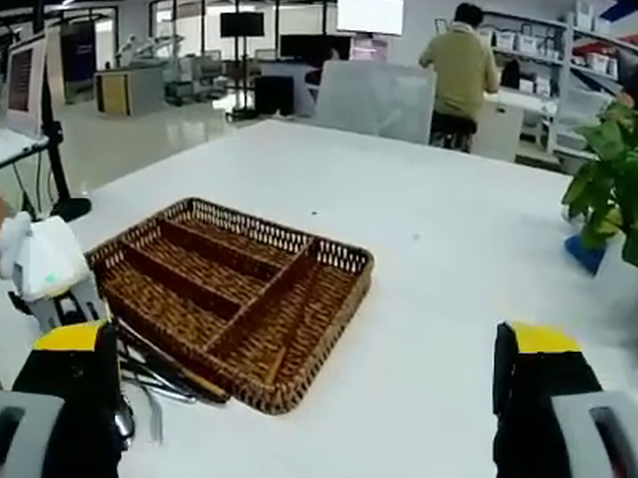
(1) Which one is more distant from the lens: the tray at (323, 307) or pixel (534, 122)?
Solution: pixel (534, 122)
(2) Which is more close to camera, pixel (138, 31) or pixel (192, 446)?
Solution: pixel (192, 446)
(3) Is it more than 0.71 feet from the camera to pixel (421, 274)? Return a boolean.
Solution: true
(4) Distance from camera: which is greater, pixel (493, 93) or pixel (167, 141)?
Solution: pixel (167, 141)
